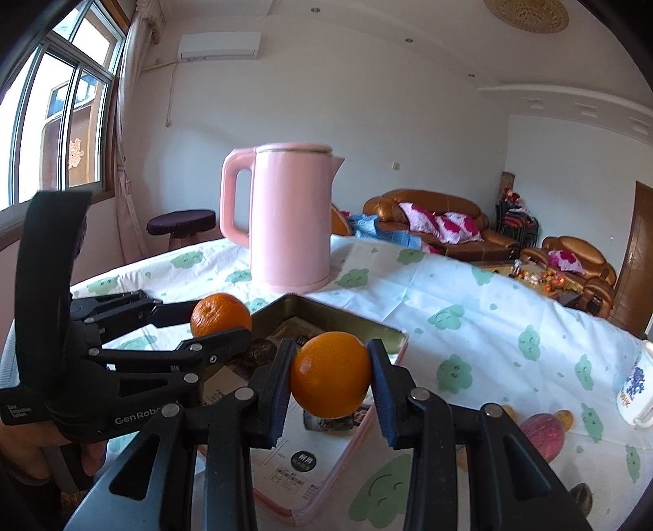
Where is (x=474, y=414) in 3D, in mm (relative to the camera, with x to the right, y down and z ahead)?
(50, 46, 66)

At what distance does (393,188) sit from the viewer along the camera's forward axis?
9.149 ft

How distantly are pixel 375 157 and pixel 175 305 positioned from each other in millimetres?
2851

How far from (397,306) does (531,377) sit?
228 mm

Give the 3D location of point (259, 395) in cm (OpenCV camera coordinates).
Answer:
(-2.4, 4.0, 7.8)

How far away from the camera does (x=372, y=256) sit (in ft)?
1.49

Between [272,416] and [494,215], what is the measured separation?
4.69 metres

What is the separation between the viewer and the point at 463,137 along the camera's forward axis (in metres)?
2.84

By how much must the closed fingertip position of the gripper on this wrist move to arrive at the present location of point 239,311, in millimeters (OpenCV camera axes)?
(-65, -15, 39)

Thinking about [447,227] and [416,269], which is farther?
[447,227]

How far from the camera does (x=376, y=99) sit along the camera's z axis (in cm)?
225.8

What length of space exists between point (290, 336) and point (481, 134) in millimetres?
4320

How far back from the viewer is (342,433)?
0.575ft

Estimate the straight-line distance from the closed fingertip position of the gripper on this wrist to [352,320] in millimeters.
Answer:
143

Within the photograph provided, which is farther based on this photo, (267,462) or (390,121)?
(390,121)

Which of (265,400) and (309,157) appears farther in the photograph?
(309,157)

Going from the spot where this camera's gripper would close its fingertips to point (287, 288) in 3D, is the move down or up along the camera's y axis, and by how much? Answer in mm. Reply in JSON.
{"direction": "up", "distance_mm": 26}

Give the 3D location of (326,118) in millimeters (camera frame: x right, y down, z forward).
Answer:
(-33, -1673, 2189)

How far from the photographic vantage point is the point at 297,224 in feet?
1.17

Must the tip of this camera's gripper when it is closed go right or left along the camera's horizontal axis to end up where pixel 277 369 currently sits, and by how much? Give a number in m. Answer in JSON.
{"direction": "left", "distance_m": 0.022}

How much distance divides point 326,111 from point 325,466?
108.48 inches

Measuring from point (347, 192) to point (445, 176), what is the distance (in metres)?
1.53

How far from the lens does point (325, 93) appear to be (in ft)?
6.75

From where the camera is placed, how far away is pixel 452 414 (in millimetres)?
67

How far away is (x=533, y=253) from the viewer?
2.44 metres

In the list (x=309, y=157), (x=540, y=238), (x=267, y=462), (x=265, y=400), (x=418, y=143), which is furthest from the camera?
(x=540, y=238)

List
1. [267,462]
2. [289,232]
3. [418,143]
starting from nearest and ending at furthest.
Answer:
[267,462] < [289,232] < [418,143]
